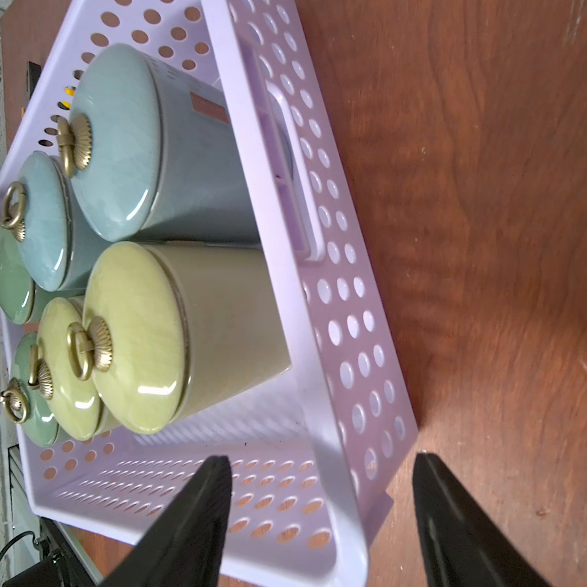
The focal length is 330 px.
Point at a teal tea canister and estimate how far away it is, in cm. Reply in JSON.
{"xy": [28, 410], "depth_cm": 21.8}
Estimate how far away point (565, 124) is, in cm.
11.7
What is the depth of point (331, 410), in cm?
9.8
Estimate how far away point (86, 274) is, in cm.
18.9
